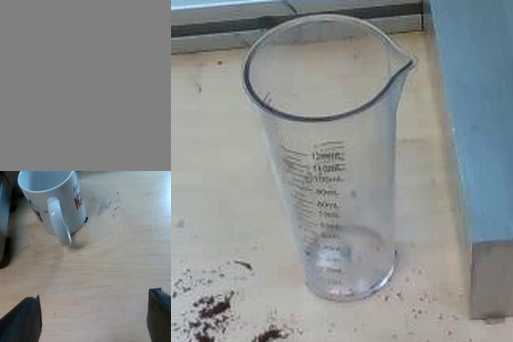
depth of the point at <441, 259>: 405 mm
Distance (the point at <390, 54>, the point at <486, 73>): 90 mm
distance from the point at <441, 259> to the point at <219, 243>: 98 mm
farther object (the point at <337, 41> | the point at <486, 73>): the point at <486, 73>
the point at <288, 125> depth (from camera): 317 mm
